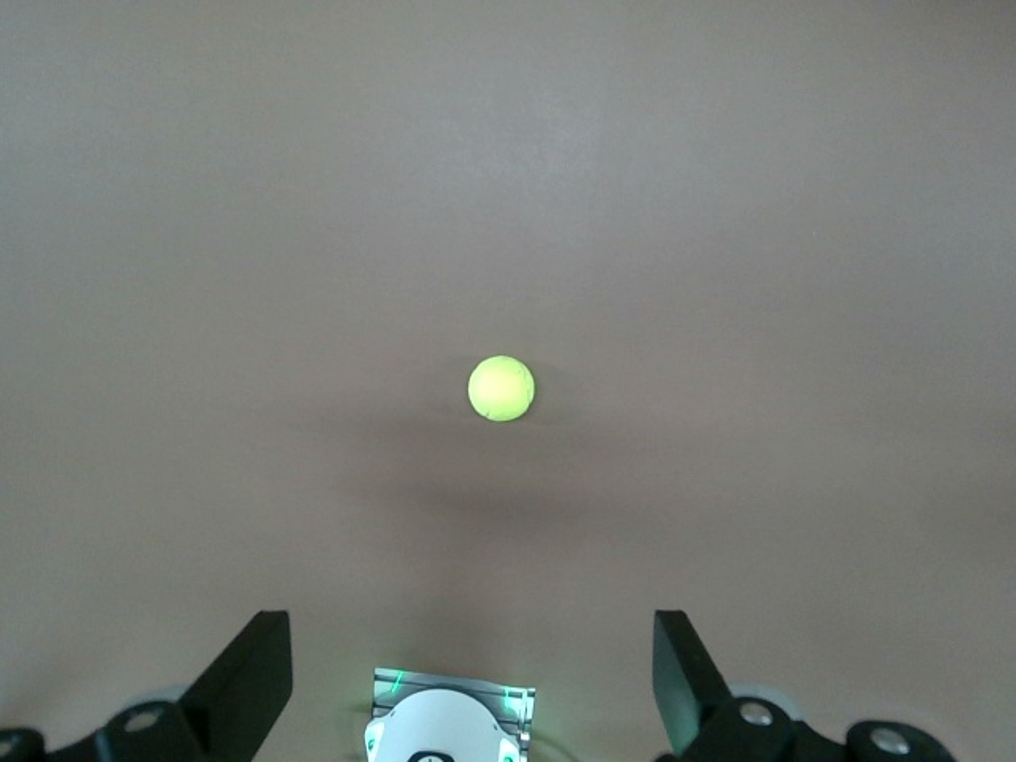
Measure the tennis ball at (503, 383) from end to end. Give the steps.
Actual size ≈ 6.2 cm
Edges: (487, 416), (515, 360)
Size in the image = sqrt((515 - 487)^2 + (416 - 360)^2) = 63 px
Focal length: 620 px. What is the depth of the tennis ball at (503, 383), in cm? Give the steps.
Depth = focal length * actual size / size in the image = 620 * 6.2 / 63 = 61.0 cm
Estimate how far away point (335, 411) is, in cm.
66.3
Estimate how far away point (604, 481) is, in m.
0.667
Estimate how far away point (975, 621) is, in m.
0.683
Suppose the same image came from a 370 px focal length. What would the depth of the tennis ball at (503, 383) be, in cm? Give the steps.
Depth = focal length * actual size / size in the image = 370 * 6.2 / 63 = 36.4 cm
